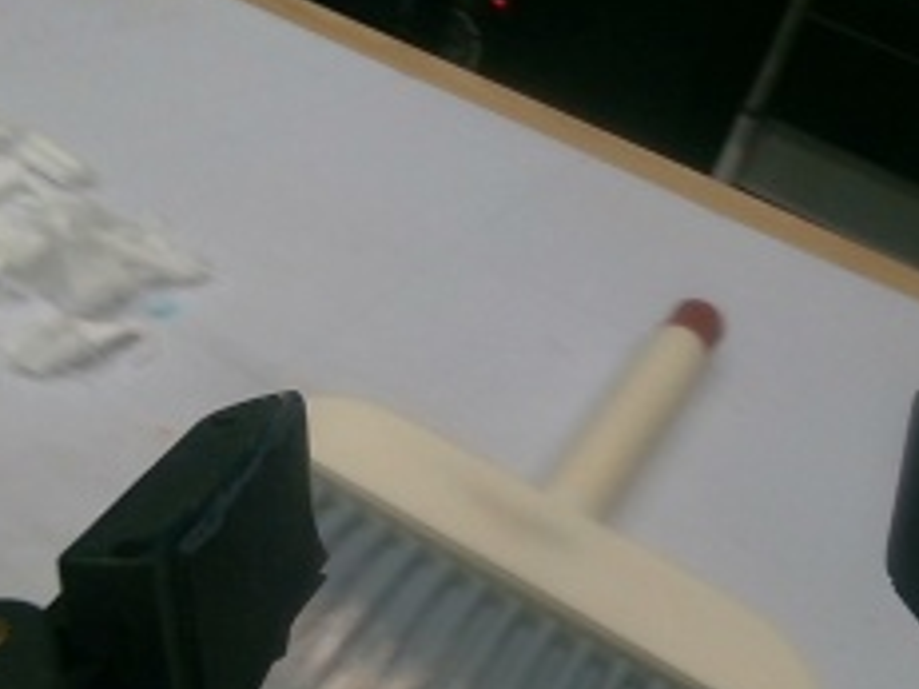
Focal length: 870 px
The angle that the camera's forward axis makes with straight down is 55°.
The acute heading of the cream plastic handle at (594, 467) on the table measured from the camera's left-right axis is 60°.
